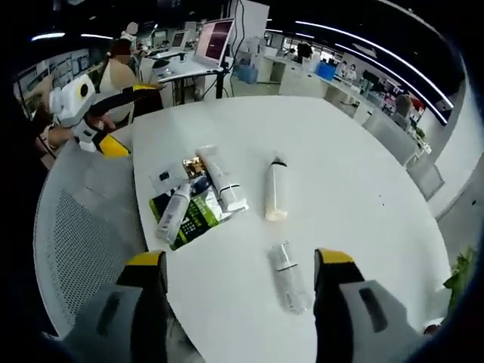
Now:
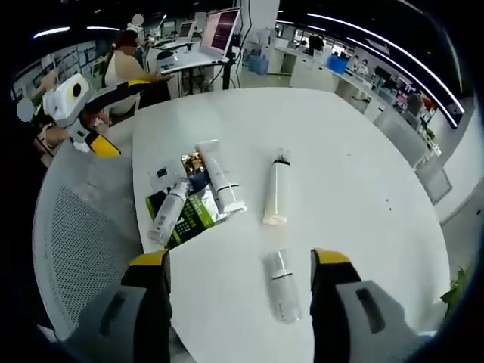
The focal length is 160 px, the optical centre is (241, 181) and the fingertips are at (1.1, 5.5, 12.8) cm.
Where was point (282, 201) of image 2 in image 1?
[281, 199]
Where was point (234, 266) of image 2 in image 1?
[240, 261]
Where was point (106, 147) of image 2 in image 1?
[115, 147]
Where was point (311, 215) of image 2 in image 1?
[308, 211]
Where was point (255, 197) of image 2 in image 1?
[255, 196]
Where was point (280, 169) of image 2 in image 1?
[277, 170]
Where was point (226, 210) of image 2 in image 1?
[229, 209]
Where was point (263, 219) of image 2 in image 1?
[265, 216]
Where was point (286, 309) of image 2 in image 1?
[295, 300]
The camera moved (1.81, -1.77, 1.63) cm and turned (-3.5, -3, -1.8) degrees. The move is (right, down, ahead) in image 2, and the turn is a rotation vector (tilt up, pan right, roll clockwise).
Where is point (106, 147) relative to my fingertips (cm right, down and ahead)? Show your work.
Same point in image 1: (115, 147)
Lens distortion: too large to triangulate
Depth by eye ≈ 14.5 cm
Right of the camera ≈ -17.1 cm
Down from the camera ≈ -4.2 cm
From the fingertips = (right, down, depth) - fingertips = (-17.1, -4.2, 14.5) - (1.1, 5.5, 12.8) = (-18.2, -9.7, 1.7) cm
If I closed now, would that point be between the fingertips? no
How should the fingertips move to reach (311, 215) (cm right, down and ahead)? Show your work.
Same point in image 1: (308, 211)
Lens distortion: small
With the camera's turn undone = (308, 211) rotated by (3.5, 3, 1.8) degrees = (316, 204)
Shift in y = 204 - 215 = -11 px
Pixels from centre = 204 - 181 = 23 px
Depth = (focal length * move down - pixels from centre * move ahead) / shift = (160 * (-1.77) - 23 * 1.63) / (-11) = (-283.2 - 37.49) / (-11) = -320.69 / (-11) = 29.2 cm
Right of the camera ≈ 14.0 cm
Down from the camera ≈ 6.8 cm
From the fingertips = (right, down, depth) - fingertips = (14.0, 6.8, 29.2) - (1.1, 5.5, 12.8) = (12.9, 1.3, 16.4) cm
If I closed now, would that point be between the fingertips? no
